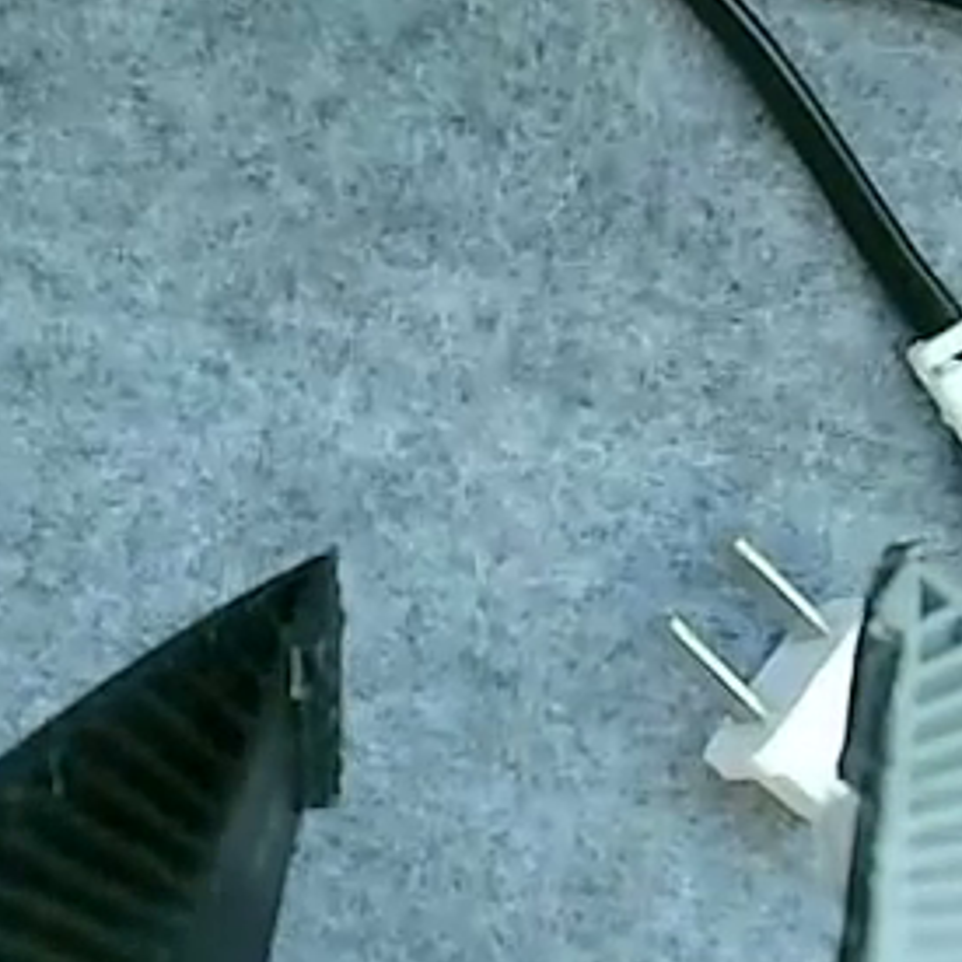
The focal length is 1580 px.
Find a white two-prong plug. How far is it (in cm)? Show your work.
Location: (778, 739)
Edges: (717, 772), (819, 605)
Size in pixels = sqrt((819 - 717)**2 + (772 - 605)**2) = 196 px
Real size ~ 2.3 cm
Depth = focal length * real size / size in pixels = 1580 * 2.3 / 196 = 18.5 cm
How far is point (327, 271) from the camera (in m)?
0.184
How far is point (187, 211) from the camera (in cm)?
18.4
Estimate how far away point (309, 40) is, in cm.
17.8
